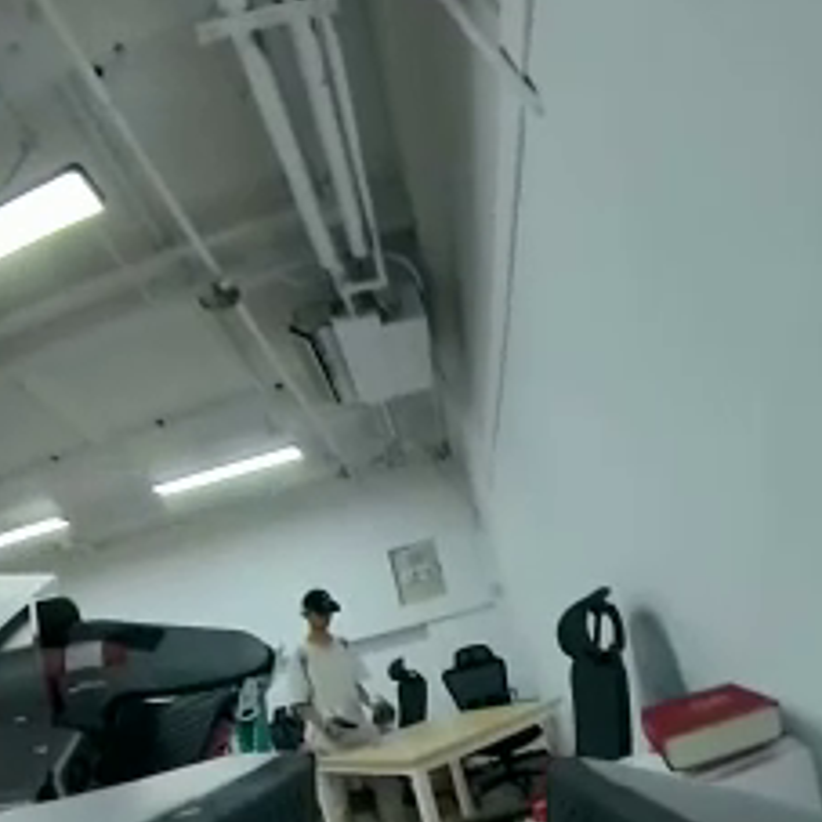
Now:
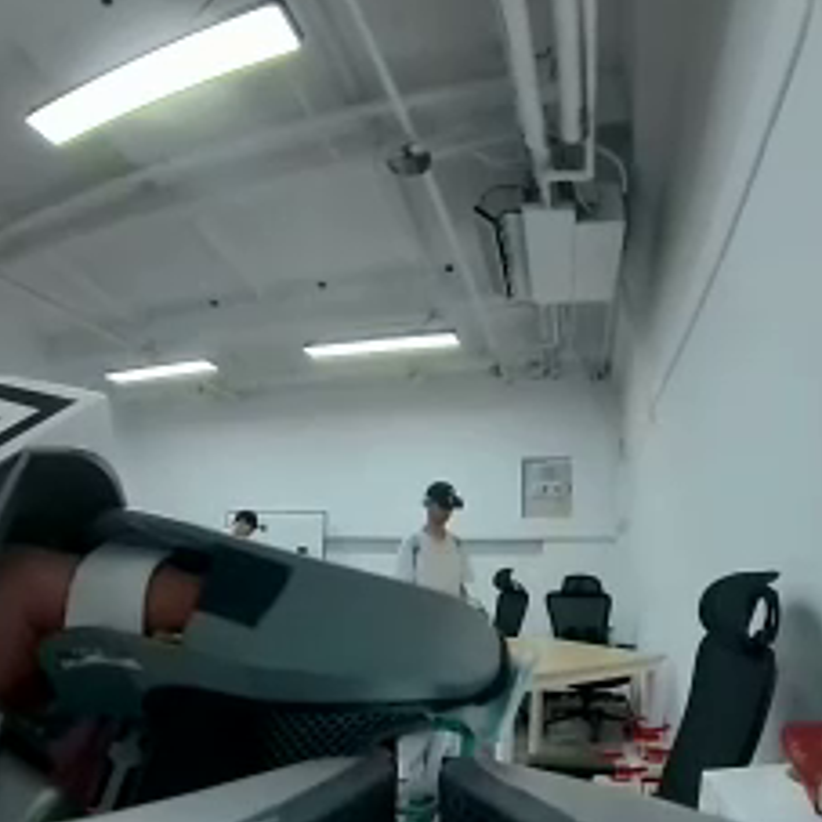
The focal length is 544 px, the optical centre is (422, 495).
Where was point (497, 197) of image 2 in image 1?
[307, 314]
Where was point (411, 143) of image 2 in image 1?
[218, 279]
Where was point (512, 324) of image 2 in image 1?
[348, 427]
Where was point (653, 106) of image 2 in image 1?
[430, 210]
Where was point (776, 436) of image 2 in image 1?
[582, 473]
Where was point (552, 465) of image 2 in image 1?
[417, 550]
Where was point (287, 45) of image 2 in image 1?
[90, 208]
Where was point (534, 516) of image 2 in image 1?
[411, 601]
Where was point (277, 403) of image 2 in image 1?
[135, 547]
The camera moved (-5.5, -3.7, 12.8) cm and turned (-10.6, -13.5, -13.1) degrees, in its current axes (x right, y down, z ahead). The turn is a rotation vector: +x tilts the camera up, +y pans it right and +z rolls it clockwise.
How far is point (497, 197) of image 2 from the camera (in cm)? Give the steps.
Same point in image 1: (307, 314)
Lens distortion: too large to triangulate
Depth ≈ 256.8 cm
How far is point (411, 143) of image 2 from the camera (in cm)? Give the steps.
Same point in image 1: (218, 279)
Lens distortion: too large to triangulate
Depth ≈ 202.3 cm
